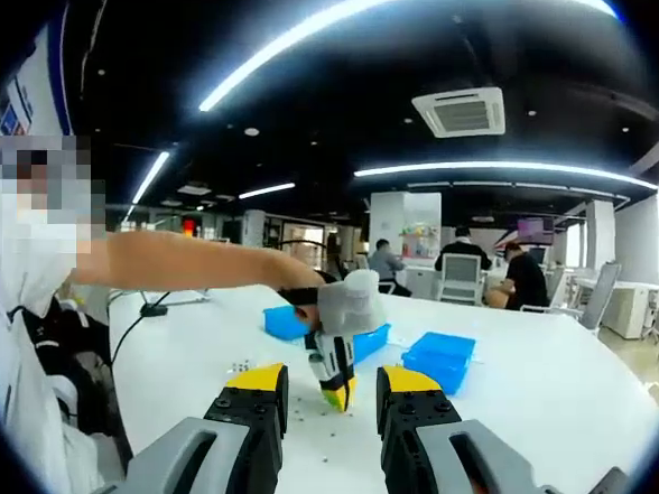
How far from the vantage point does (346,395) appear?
0.946ft

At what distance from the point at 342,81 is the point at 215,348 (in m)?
2.500

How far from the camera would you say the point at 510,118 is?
184.8 centimetres

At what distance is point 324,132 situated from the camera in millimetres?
3102

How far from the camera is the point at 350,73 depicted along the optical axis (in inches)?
73.62

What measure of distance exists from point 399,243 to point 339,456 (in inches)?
172.39

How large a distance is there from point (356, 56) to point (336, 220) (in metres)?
3.598

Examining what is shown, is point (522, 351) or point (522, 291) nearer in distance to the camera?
point (522, 351)

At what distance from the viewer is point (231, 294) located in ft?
3.299

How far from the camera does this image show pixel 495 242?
4.276 meters

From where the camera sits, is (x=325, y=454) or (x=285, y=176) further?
(x=285, y=176)

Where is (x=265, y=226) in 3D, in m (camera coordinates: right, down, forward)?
(-1.375, -0.437, 4.935)

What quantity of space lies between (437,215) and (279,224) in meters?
3.184

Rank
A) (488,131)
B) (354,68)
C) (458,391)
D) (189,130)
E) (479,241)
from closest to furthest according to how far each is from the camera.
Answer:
(458,391), (354,68), (488,131), (189,130), (479,241)

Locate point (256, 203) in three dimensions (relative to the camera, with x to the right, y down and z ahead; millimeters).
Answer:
(-1627, -980, 5043)

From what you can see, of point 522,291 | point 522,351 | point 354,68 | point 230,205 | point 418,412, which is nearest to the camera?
point 418,412

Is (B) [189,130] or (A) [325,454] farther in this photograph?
(B) [189,130]

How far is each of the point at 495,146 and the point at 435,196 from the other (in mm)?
1603

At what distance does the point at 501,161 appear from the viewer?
2.861 m

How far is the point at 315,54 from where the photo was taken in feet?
5.377

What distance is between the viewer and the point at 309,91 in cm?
220.1

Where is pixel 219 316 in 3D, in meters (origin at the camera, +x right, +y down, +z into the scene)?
(-0.353, 0.219, 0.675)

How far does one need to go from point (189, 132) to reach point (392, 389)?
4.055 meters
